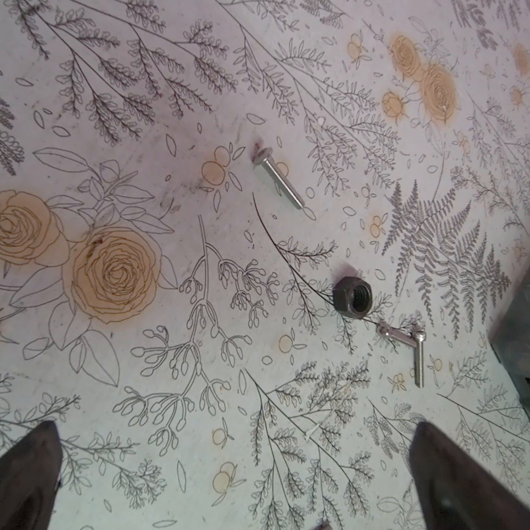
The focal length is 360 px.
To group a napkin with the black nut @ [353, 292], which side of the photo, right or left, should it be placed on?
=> right
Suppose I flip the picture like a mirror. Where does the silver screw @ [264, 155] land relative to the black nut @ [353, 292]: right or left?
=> right
